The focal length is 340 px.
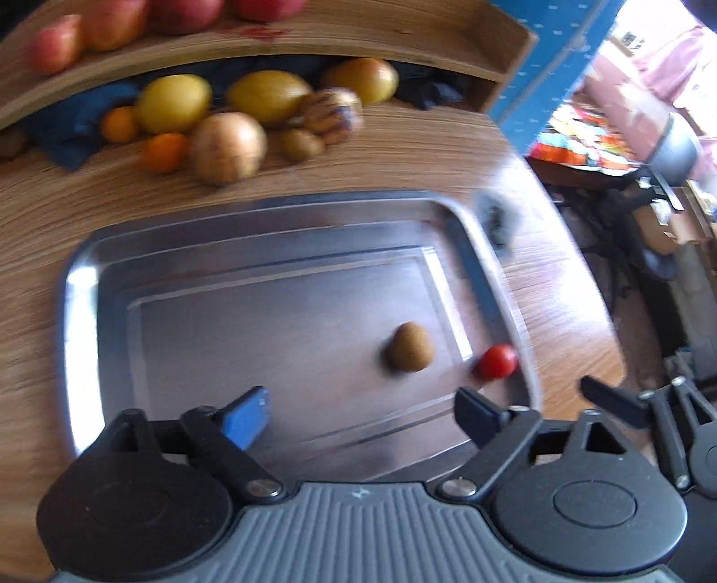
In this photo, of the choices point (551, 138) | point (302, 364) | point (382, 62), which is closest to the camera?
point (302, 364)

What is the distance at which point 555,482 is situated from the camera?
56mm

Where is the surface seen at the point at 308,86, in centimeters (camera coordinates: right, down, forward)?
(-5.2, -21.9, 27.1)

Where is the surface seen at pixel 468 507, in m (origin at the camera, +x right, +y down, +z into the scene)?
(0.021, 0.038, 0.054)

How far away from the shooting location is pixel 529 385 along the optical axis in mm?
208

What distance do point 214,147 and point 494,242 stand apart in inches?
9.10

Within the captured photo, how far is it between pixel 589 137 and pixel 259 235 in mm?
1813

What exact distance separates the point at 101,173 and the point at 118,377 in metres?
0.171

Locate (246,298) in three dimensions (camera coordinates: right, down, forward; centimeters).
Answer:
(-6.9, -0.6, 19.2)

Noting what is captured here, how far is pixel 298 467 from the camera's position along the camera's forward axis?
16.6cm

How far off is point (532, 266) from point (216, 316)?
0.257 meters

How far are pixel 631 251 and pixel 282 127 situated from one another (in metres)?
1.469

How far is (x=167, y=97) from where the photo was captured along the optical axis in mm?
185

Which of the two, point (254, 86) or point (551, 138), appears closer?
point (254, 86)

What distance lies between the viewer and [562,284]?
0.893 ft

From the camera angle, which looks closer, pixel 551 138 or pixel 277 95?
pixel 277 95

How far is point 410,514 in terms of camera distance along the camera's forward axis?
0.175 feet

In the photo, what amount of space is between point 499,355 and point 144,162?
28.9cm

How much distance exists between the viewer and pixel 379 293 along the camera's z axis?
218 mm

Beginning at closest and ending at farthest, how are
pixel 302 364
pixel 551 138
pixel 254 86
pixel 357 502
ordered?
pixel 357 502, pixel 302 364, pixel 254 86, pixel 551 138

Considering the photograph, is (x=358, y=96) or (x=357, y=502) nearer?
(x=357, y=502)

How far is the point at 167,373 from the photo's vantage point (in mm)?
163

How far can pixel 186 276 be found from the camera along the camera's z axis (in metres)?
0.185
